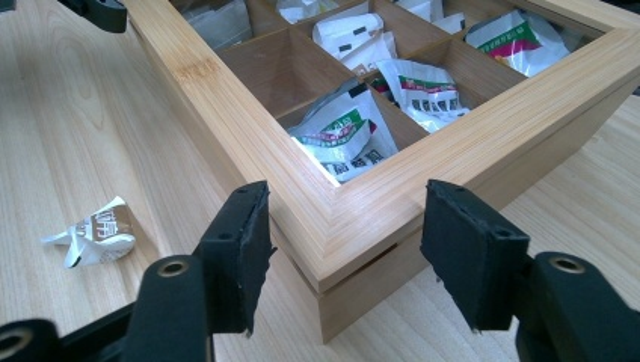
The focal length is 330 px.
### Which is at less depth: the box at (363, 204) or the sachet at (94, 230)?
The box, I think.

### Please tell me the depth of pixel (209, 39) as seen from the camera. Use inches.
Somewhere near 9.1 in.

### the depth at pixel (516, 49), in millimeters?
Depth: 206 mm.

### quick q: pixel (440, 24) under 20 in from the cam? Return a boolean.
True

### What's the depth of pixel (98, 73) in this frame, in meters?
Approximately 0.311 m.

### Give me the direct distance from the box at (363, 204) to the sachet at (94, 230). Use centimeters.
I'd say 15.5 cm.

